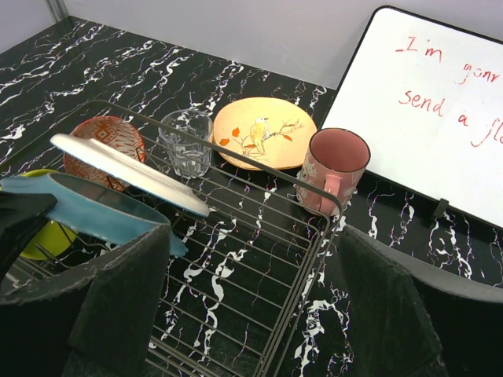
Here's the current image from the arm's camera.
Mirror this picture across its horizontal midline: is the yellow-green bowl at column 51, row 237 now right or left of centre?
left
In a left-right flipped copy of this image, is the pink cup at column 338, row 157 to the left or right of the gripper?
left
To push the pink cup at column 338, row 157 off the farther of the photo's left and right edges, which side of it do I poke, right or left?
right
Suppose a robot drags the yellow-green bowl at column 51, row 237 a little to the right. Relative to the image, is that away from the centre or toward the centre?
toward the centre
